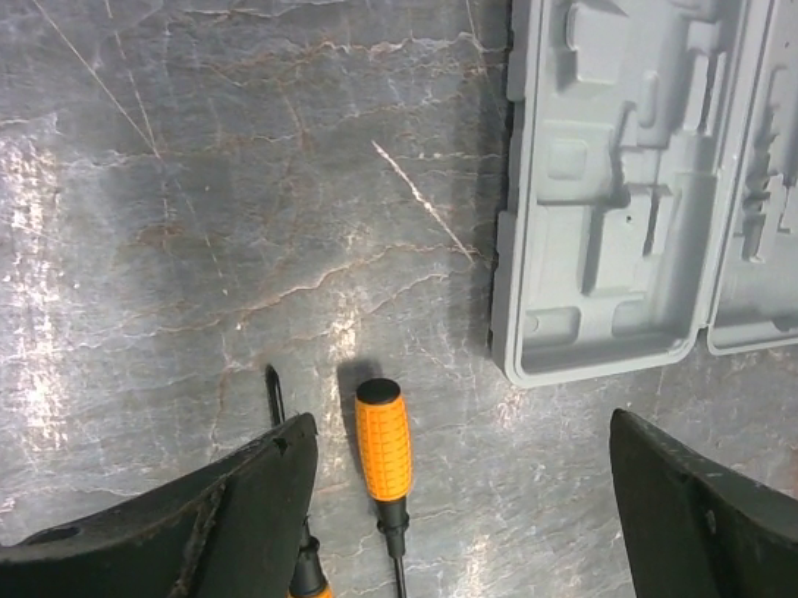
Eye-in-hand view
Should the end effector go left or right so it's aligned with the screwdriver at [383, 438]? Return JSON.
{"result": "left"}

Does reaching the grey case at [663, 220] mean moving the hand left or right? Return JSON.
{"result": "right"}

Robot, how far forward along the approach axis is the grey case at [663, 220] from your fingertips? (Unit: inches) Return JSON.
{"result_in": 6}

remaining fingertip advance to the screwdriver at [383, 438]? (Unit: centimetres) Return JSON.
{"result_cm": 5}

